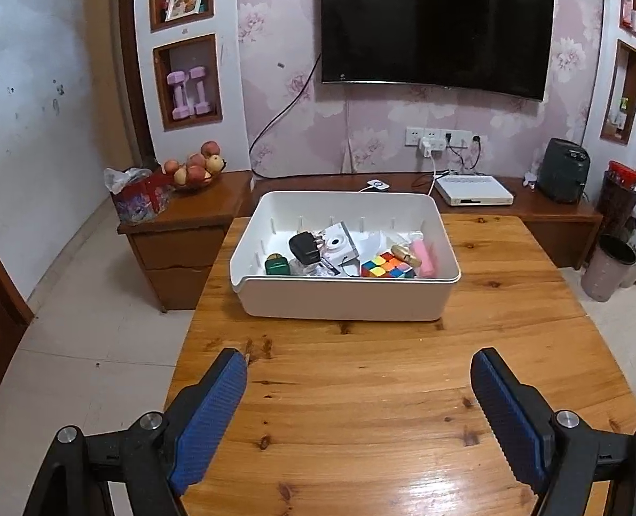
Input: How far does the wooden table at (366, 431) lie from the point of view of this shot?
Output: Roughly 32.1 cm from the viewpoint.
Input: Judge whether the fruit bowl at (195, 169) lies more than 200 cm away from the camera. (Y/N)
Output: N
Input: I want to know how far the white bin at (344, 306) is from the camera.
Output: Looks like 42.8 cm.
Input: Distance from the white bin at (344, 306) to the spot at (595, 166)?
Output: Looks like 182.6 cm.
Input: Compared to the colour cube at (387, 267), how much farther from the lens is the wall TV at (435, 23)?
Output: That's about 55.7 cm.
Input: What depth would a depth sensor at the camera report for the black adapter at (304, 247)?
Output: Maybe 47.4 cm.
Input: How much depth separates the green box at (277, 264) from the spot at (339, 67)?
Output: Looks like 65.6 cm.
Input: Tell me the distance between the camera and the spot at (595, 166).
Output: About 129.2 cm.
